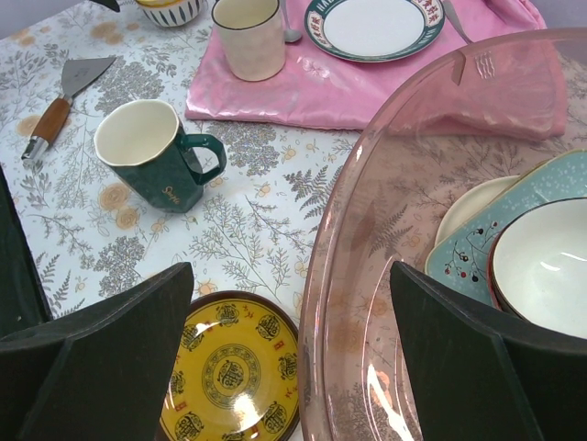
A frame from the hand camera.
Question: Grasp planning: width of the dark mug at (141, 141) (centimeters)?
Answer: 7.6cm.

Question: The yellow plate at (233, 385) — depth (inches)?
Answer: 12.6in.

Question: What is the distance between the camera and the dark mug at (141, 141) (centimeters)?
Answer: 34.6cm.

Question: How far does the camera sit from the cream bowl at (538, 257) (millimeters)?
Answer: 266mm.

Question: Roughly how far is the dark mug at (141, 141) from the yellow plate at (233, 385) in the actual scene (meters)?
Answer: 0.243m.

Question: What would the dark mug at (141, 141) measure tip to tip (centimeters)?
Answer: 11.7cm.

